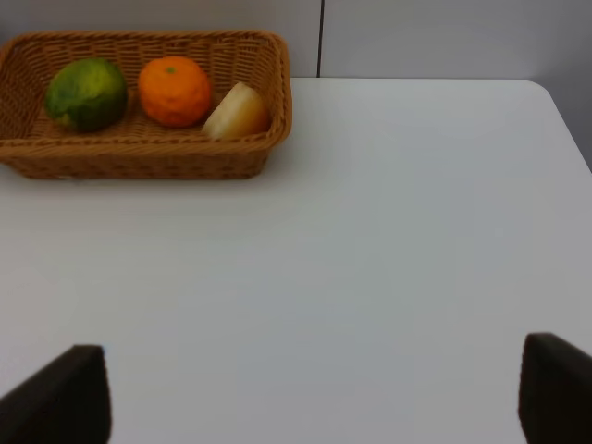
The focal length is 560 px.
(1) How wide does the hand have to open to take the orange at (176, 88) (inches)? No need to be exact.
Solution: Approximately 3 in.
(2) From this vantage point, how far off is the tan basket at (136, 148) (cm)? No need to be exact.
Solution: Its depth is about 48 cm.
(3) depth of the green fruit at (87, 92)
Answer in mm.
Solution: Depth: 527 mm.
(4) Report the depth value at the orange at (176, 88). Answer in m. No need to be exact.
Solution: Approximately 0.55 m.
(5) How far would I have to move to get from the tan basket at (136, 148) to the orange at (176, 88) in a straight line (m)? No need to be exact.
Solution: It's about 0.10 m.
